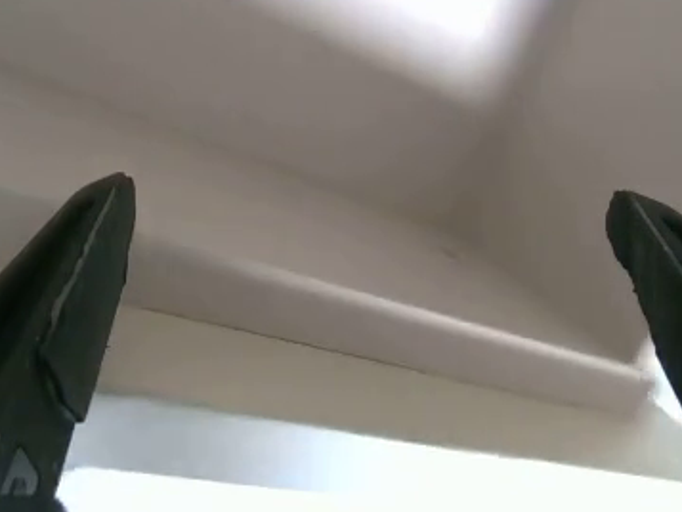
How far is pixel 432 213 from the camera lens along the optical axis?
314 millimetres

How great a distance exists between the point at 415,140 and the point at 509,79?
5.3 cm

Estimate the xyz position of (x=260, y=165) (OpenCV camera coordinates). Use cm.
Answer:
(-3.5, -4.0, 27.2)

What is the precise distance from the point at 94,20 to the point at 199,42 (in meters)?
0.041

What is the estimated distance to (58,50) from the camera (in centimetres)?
23.5

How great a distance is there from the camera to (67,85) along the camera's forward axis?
0.240 metres

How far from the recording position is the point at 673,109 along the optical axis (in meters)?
0.222

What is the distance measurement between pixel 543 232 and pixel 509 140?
0.180ft

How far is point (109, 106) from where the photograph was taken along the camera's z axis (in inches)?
9.65

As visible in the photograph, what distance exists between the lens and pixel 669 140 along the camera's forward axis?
22.2 cm

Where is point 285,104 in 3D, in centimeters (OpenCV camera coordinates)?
(-2.4, -6.7, 27.0)

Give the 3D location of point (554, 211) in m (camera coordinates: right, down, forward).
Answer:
(0.089, -0.019, 0.261)

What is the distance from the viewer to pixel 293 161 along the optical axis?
11.11 inches

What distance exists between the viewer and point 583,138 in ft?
0.840

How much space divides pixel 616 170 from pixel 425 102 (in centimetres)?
9.2

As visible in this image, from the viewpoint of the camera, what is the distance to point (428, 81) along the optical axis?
0.937ft

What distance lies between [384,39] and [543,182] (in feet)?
0.306

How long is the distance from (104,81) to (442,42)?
14.8cm
